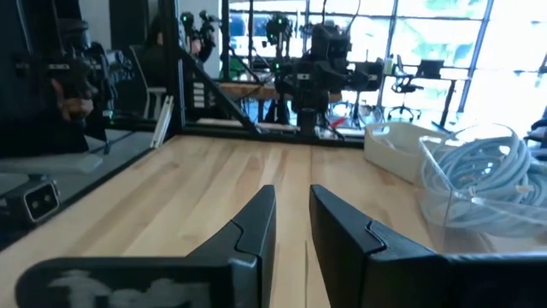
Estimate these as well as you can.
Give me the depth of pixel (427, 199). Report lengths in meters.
0.441 m.
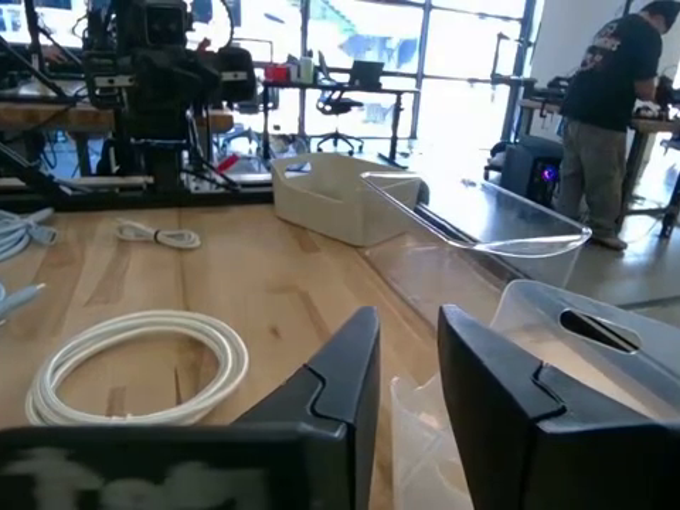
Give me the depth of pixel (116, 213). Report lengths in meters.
0.665 m.
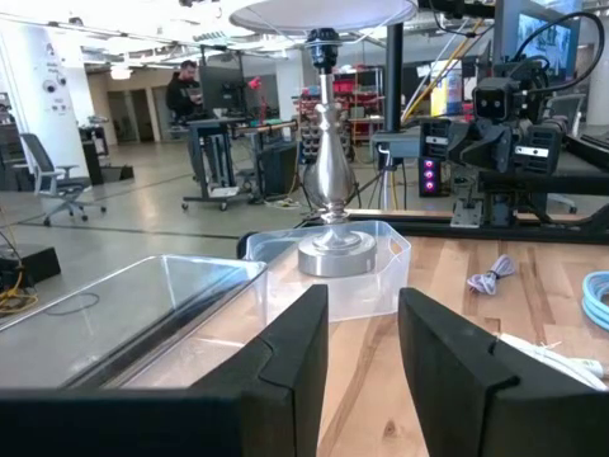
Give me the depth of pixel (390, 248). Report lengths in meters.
0.583 m.
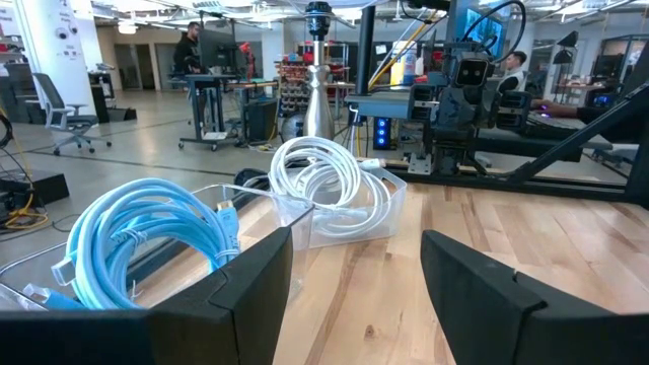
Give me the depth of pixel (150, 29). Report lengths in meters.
4.708 m.
